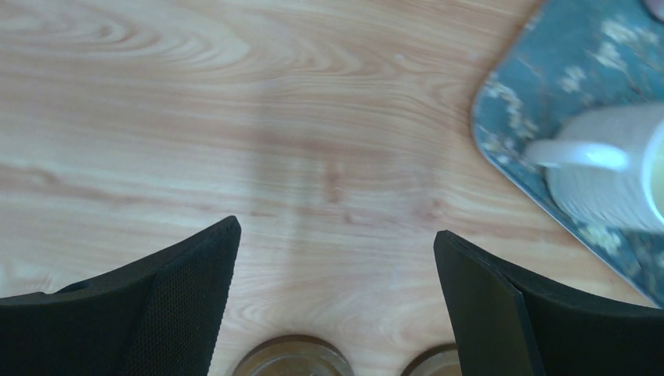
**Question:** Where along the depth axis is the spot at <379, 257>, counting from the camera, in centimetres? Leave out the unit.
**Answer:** 28.6

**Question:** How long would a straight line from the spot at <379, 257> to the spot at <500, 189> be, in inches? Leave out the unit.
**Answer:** 4.9

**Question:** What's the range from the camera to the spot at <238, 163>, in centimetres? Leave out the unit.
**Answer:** 26.4

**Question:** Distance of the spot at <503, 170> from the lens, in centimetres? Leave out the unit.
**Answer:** 28.7

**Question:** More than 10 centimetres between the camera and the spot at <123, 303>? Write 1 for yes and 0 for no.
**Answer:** 0

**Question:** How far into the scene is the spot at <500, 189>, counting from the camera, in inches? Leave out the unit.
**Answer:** 11.7

